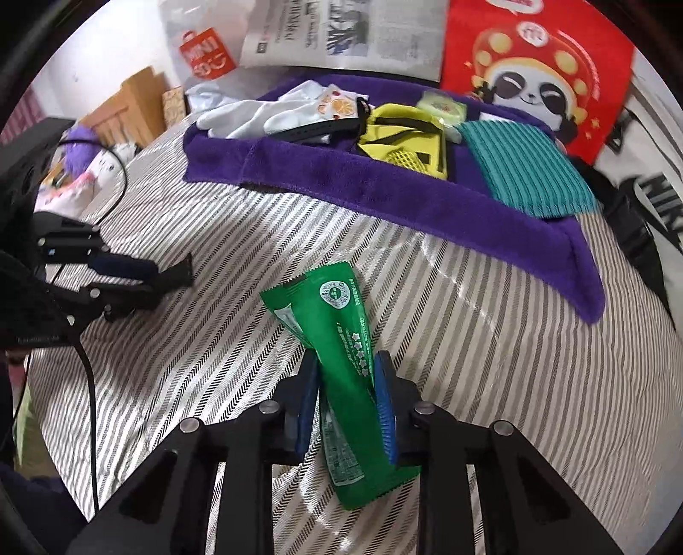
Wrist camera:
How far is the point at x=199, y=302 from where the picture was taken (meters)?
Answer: ~0.150 m
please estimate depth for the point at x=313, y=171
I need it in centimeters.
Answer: ~16.8 cm
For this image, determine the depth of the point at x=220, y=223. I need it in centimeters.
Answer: ~18.5 cm
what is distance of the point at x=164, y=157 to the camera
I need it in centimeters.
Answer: ~26.9 cm
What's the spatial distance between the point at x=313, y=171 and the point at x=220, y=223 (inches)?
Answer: ~3.3 in
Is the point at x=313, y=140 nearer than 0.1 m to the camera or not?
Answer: No
